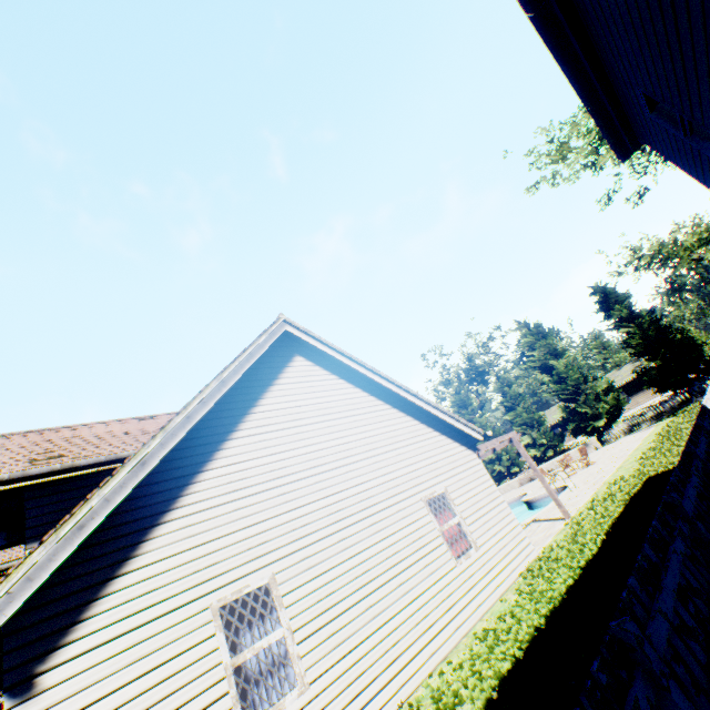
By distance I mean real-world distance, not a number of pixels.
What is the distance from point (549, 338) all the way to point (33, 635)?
127 ft

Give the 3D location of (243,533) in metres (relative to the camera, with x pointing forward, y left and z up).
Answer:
(5.88, 1.85, -2.95)

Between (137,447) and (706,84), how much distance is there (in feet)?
31.9

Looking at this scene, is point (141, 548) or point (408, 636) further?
point (408, 636)

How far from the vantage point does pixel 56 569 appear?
420 cm

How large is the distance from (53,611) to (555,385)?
37.7 metres

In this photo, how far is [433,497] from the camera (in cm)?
920

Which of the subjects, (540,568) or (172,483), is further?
(540,568)

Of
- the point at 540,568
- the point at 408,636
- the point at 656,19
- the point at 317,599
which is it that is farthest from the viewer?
the point at 540,568

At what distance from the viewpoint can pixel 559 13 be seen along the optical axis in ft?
15.5

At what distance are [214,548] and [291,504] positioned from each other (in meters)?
1.51

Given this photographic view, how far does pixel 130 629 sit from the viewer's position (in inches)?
176

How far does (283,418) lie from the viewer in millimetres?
7730

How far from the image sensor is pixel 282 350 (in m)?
9.01

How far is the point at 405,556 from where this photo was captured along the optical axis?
728 centimetres

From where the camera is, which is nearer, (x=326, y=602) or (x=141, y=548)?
(x=141, y=548)

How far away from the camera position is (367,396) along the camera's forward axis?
970 cm

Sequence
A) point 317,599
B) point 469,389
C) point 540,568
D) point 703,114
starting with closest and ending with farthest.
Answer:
point 703,114
point 317,599
point 540,568
point 469,389

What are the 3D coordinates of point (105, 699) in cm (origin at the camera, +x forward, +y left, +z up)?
(402, 282, -390)

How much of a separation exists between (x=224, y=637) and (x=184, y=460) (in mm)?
2640

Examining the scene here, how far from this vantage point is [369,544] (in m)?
7.02

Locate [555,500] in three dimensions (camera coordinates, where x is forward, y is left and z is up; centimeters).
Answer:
(1201, -677, -493)

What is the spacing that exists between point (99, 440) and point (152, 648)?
13.2 feet
